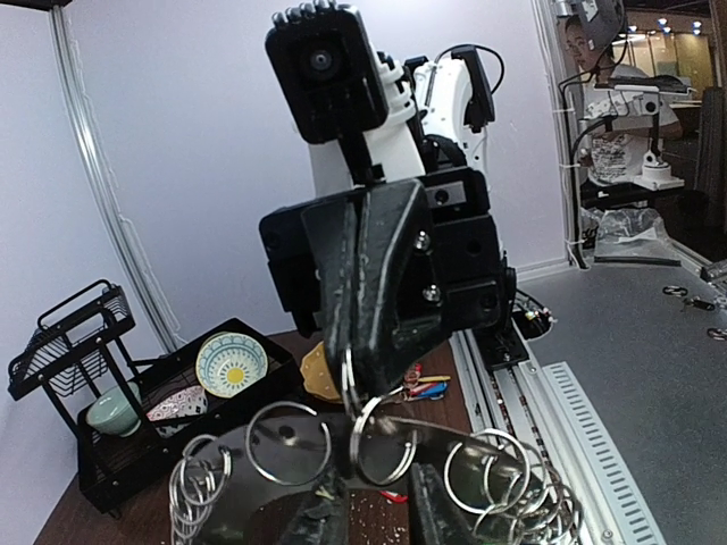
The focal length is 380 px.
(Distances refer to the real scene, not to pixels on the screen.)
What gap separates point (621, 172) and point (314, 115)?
4.811 ft

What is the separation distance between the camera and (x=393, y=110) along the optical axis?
149mm

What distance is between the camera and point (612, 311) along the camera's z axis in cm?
58.1

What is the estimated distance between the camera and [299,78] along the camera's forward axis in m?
0.12

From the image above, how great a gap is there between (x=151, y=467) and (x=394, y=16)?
860 millimetres

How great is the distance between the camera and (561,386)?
472 mm

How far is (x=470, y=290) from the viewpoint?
158 mm

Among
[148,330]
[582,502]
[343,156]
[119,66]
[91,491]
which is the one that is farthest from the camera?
[148,330]

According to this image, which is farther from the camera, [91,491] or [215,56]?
[215,56]

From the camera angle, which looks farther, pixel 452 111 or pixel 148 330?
pixel 148 330

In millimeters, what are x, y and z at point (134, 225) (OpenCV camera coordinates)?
(-582, -142, 796)

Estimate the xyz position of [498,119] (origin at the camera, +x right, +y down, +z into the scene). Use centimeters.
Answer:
(24.2, -32.2, 67.8)

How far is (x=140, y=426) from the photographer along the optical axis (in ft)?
1.87

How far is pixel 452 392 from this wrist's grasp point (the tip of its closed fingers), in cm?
46.5

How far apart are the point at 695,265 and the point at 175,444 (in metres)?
1.00

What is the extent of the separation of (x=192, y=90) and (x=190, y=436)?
66.1 centimetres

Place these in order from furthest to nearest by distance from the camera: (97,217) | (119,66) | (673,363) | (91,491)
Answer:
(97,217), (119,66), (673,363), (91,491)

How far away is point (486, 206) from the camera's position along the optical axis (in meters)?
0.16

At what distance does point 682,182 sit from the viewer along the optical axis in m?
0.99

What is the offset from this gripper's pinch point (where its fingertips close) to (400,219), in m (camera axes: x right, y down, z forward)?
(0.007, -0.073, 0.028)

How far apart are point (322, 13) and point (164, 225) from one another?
2.750ft

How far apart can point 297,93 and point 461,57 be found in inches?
13.93

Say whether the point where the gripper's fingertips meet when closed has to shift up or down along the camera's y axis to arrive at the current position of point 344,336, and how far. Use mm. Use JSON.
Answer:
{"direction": "up", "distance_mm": 39}

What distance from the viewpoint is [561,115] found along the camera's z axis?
0.65 metres

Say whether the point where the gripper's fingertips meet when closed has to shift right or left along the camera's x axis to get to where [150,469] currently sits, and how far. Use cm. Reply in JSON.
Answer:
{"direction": "left", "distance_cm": 32.1}

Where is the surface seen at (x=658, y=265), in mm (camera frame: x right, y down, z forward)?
(604, -40, 660)

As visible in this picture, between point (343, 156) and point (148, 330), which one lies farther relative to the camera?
point (148, 330)
